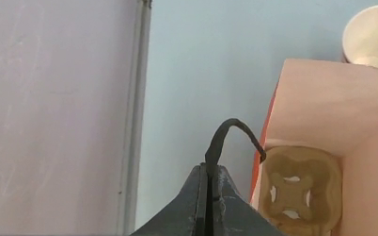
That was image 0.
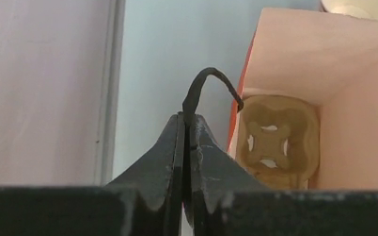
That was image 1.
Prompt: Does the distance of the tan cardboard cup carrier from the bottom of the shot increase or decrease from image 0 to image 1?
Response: increase

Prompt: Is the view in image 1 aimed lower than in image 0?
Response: yes

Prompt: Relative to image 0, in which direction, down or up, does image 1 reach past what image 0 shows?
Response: down

